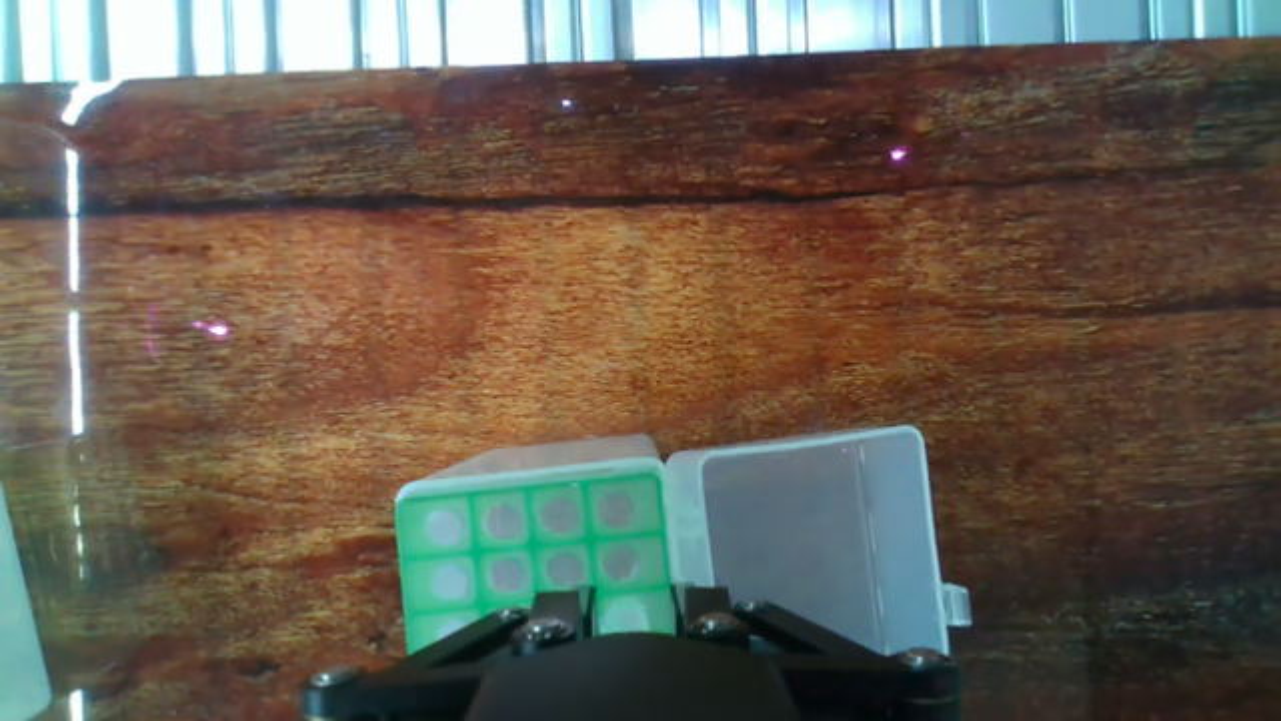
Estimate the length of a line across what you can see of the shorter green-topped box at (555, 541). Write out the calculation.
Actual span ~ 8.3 cm
Opposite edges: (400, 553), (665, 533)
Span in pixels = sqrt((665 - 400)**2 + (553 - 533)**2) = 266 px
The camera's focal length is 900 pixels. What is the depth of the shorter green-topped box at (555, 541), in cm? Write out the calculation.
Depth = focal length * actual span / span in pixels = 900 * 8.3 / 266 = 28.1 cm
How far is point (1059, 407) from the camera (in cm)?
41.5
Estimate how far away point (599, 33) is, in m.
0.417
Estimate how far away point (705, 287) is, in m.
0.415
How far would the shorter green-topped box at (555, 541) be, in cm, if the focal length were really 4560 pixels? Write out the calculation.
Depth = focal length * actual span / span in pixels = 4560 * 8.3 / 266 = 142.3 cm
